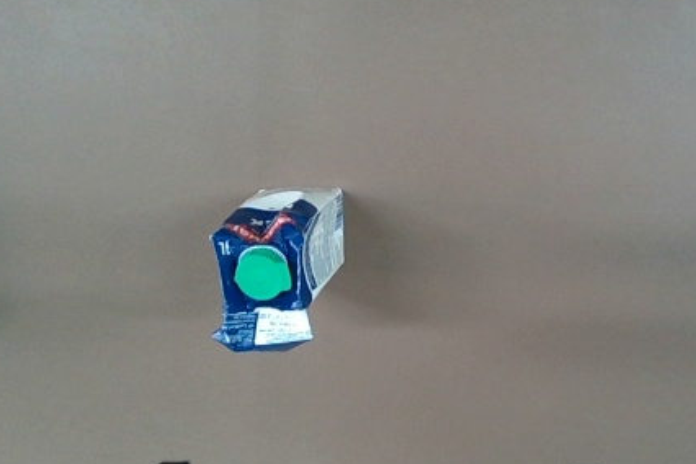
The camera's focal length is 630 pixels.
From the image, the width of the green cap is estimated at 3.6cm.
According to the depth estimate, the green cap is 38.8cm from the camera.
